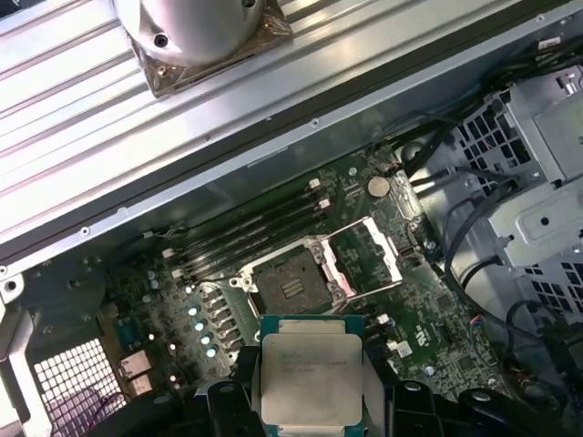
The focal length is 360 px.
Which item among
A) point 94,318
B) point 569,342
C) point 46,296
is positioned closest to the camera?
point 46,296

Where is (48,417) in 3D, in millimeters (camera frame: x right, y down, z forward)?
(-137, 111, 204)

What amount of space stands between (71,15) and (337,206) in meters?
0.358

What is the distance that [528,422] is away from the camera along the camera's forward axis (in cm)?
9.5

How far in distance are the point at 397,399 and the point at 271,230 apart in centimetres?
24.3

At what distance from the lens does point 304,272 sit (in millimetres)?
333

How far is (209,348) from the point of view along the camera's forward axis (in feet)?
1.077

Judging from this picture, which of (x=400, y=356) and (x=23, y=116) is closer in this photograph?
(x=400, y=356)

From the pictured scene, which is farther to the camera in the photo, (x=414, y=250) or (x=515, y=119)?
(x=414, y=250)

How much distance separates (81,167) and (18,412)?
24.8 centimetres

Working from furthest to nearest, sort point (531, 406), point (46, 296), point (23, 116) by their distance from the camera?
point (23, 116), point (531, 406), point (46, 296)

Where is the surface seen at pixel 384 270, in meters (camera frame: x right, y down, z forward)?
(0.089, 0.045, 0.336)

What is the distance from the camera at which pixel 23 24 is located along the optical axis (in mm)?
391

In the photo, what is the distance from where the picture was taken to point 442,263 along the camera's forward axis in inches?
13.16

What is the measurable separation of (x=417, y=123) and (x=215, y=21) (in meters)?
0.211

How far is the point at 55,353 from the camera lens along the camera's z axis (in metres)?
0.249

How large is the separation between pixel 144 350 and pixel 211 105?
0.808ft

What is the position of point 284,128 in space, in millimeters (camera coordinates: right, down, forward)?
(-3, -51, 196)

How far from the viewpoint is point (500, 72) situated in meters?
0.276

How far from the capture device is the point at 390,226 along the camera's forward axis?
33.9 centimetres

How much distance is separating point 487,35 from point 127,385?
0.363m

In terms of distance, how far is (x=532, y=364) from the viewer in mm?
329

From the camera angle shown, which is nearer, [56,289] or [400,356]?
[56,289]
